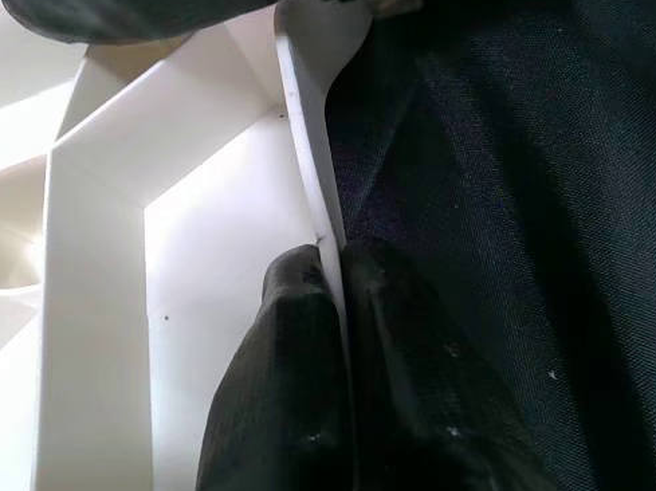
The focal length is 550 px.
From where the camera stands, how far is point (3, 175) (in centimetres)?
12.7

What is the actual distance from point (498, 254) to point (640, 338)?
1.09 inches

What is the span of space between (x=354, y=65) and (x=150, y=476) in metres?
0.10

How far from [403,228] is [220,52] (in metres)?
0.05

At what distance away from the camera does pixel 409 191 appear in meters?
0.12

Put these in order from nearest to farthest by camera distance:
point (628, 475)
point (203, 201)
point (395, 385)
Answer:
1. point (395, 385)
2. point (628, 475)
3. point (203, 201)

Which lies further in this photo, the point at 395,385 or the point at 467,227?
the point at 467,227

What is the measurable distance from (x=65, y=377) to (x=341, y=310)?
0.06 metres

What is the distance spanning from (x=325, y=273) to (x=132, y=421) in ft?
0.17

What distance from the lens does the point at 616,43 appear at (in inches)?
4.57

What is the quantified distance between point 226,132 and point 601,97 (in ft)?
0.26

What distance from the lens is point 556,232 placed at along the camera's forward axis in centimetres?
10.6

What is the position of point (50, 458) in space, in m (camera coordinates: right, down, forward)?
(-0.052, 0.040, 0.100)

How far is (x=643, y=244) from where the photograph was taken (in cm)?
10.3

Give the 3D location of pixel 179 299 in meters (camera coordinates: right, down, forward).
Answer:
(-0.035, 0.013, 0.127)

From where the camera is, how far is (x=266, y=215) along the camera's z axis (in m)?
0.12

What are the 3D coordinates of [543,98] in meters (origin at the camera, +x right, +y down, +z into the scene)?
(0.045, -0.031, 0.115)

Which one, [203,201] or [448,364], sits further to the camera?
[203,201]

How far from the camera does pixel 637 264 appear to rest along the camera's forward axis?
101 millimetres

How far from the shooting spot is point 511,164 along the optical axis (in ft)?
0.37

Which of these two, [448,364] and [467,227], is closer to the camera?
[448,364]

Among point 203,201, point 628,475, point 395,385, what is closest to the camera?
point 395,385

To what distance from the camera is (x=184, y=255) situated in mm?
131
